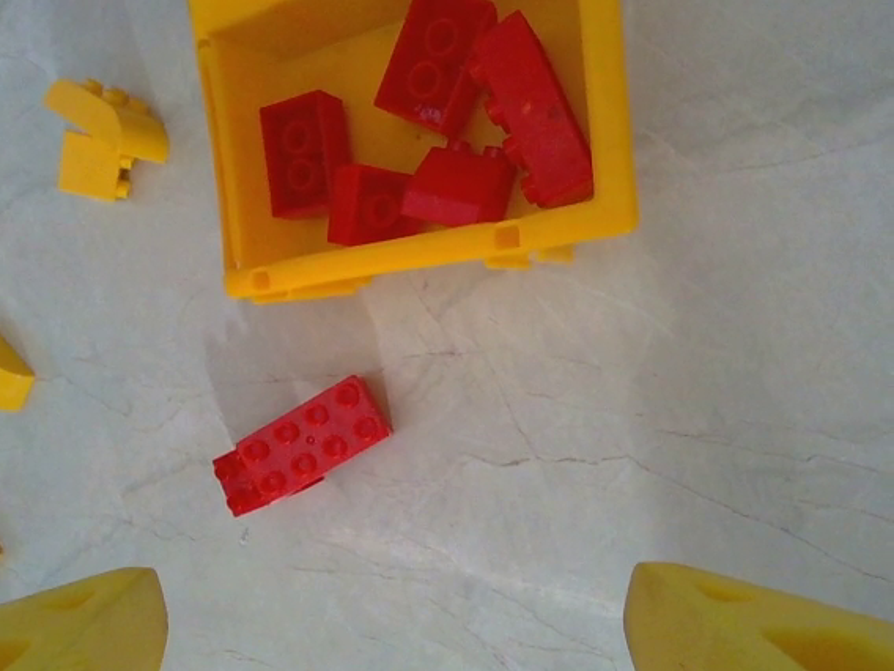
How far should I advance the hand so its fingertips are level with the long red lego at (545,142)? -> about 15.6 centimetres
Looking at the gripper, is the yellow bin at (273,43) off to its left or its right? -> left
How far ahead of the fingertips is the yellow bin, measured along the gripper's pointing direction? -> about 23.2 centimetres
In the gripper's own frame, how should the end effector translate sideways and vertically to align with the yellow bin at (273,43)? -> left: 5.0 centimetres, up: 8.0 centimetres
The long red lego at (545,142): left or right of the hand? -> right
